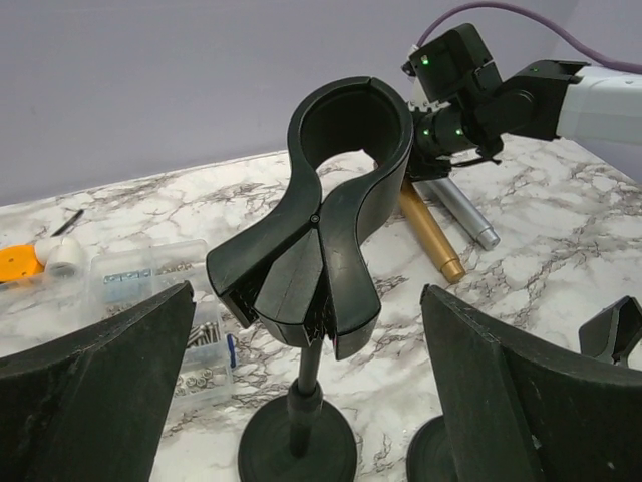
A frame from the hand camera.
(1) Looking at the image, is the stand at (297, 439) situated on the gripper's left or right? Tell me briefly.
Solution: Confirmed: left.
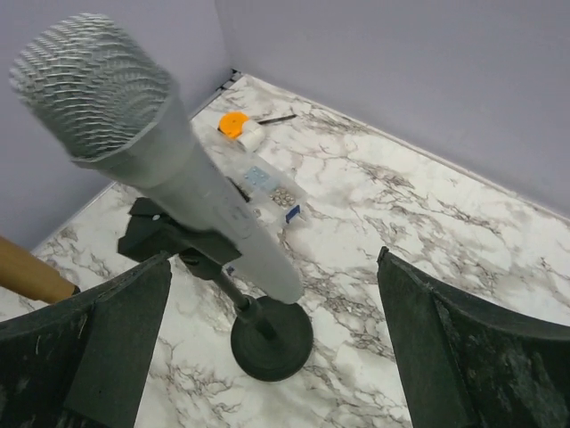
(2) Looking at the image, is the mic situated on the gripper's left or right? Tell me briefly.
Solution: Confirmed: left.
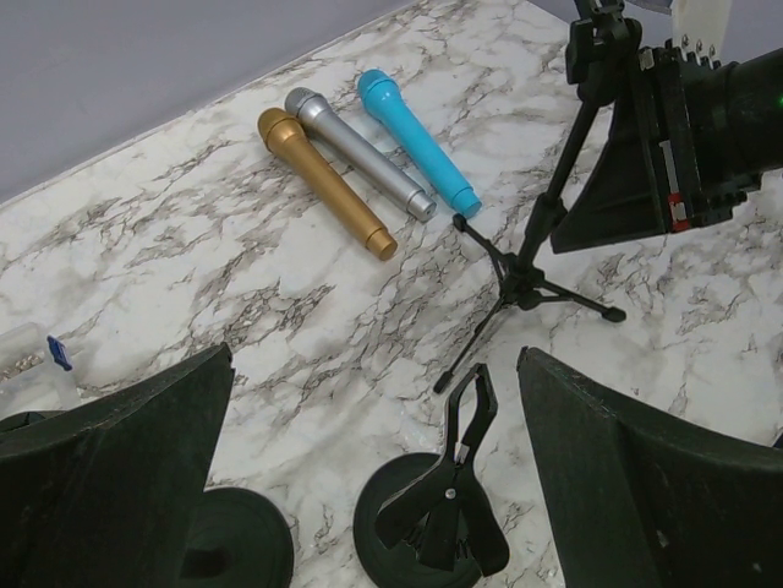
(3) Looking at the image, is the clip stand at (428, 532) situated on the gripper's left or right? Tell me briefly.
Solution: Confirmed: right.
